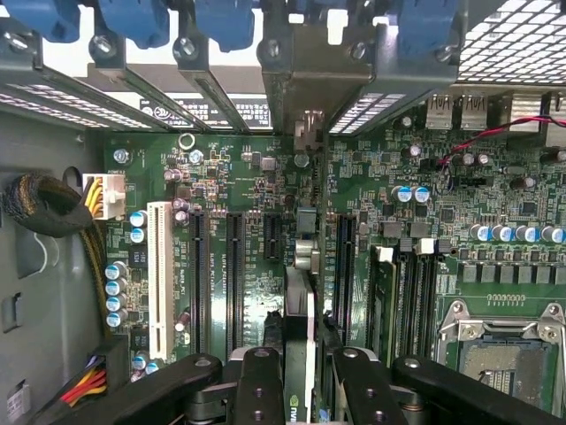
The Euclidean distance from the thin green gpu card located at x=299, y=333 to the spot at x=125, y=85 measures 10.0 cm.
The direct distance between the spot at x=161, y=198 and the spot at x=521, y=350 works out to 22.5 cm.
The spot at x=284, y=27 is at a depth of 8.1 cm.
